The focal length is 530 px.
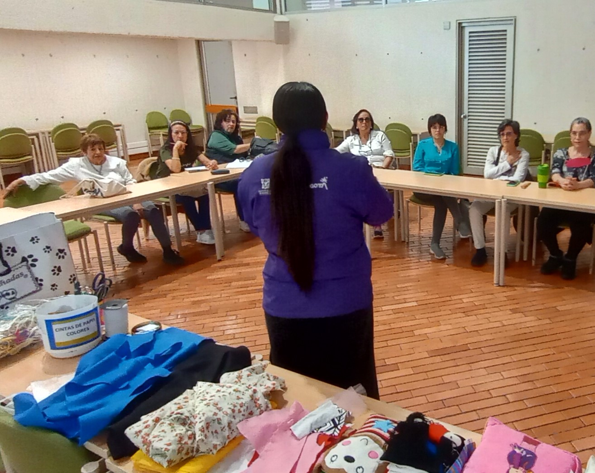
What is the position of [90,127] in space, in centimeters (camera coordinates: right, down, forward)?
(-326, -173, 838)

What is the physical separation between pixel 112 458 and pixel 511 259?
364cm

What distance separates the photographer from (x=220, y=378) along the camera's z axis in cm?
138

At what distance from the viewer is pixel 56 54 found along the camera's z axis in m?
8.55

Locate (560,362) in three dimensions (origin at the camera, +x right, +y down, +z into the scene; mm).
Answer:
(1363, 654, 2752)

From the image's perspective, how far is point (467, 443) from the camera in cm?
108

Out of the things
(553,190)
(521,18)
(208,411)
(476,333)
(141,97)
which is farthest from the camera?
(141,97)

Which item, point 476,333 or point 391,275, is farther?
point 391,275

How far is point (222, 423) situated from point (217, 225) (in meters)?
3.39

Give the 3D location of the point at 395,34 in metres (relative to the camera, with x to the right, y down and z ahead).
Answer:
(1.29, -2.68, 7.04)

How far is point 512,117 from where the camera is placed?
21.2ft

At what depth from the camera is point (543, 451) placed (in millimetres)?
1010

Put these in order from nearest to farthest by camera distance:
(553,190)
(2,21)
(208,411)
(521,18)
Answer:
1. (208,411)
2. (553,190)
3. (2,21)
4. (521,18)

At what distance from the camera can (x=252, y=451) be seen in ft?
3.91

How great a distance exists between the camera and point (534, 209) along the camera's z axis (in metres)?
4.15

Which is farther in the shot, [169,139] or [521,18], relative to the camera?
[521,18]

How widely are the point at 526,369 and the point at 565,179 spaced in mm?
1640

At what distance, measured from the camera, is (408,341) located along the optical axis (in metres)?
3.05

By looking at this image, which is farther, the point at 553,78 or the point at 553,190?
the point at 553,78

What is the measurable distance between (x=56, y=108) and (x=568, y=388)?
8547 millimetres

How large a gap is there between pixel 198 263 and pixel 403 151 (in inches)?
129

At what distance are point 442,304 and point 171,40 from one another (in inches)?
334

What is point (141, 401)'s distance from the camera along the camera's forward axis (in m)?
1.31
